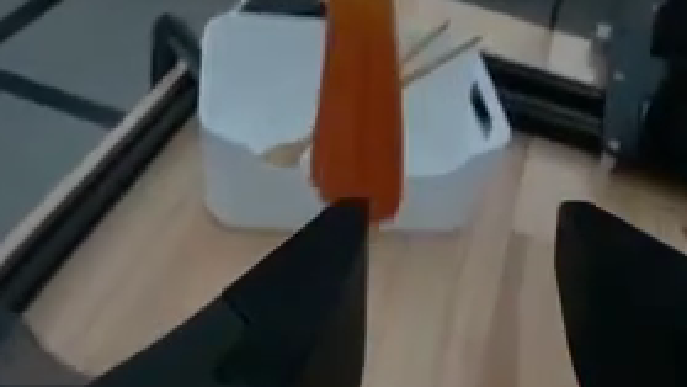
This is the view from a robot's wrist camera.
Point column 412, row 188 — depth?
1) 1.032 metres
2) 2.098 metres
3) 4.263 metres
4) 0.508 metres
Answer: 4
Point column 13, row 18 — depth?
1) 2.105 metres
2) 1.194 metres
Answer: 1
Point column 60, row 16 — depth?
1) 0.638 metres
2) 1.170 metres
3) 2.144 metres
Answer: 3
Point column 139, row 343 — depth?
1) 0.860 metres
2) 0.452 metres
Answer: 2
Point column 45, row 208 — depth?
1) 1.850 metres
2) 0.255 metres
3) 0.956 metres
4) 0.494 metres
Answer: 4
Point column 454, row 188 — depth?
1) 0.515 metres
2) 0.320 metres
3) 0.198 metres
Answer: 1
